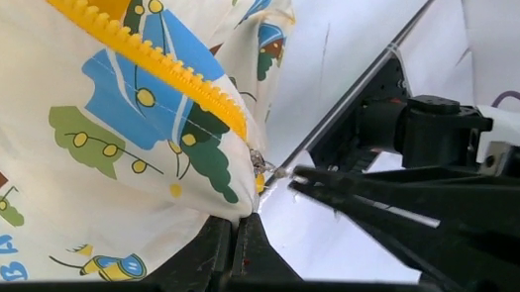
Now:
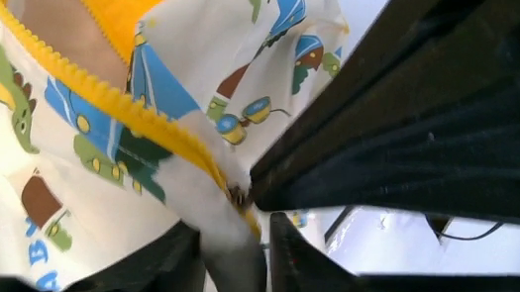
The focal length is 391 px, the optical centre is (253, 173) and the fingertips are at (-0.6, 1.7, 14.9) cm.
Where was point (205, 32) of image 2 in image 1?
[193, 6]
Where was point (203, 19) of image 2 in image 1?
out of view
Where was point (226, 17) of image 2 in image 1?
out of view
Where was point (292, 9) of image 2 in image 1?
out of view
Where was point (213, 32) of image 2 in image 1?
[199, 7]
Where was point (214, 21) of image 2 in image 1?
out of view
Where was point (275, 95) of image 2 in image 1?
[240, 77]
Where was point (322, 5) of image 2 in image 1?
out of view
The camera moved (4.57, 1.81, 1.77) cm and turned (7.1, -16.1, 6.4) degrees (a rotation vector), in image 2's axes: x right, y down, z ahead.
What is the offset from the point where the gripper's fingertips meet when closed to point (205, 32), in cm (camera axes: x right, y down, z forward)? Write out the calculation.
Same point in image 1: (193, 6)
Lens distortion: small
With the camera's turn undone = (193, 6) rotated by (-7.1, 16.1, -6.4) degrees = (289, 63)
Shift in x = 289 − 205 = 84 px
Pixels from centre = 289 − 253 = 36 px
Depth = (focal length × move right − pixels from centre × move ahead) / shift = (391 × 4.57 − 36 × 1.77) / 84 = (1786.87 − 63.72) / 84 = 1723.15 / 84 = 20.5 cm
Right of the camera = (x − centre x) × depth / focal length = (205 − 253) × 20.5 / 391 = -2.5 cm
Down from the camera = (y − centre y) × depth / focal length = (32 − 173) × 20.5 / 391 = -7.4 cm
From the fingertips = (right, down, depth) − fingertips = (-2.5, -7.4, 20.5) − (-0.6, 1.7, 14.9) = (-1.9, -9.1, 5.6) cm
Between the fingers? no
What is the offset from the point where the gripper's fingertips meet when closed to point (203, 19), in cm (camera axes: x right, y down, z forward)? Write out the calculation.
Same point in image 1: out of view, so can't triangulate
Depth by eye ≈ 19.8 cm
Right of the camera = (x − centre x) × depth / focal length = (203 − 253) × 19.8 / 391 = -2.5 cm
Down from the camera = (y − centre y) × depth / focal length = (19 − 173) × 19.8 / 391 = -7.8 cm
From the fingertips = (right, down, depth) − fingertips = (-2.5, -7.8, 19.8) − (-0.6, 1.7, 14.9) = (-1.9, -9.5, 4.9) cm
Between the fingers? no
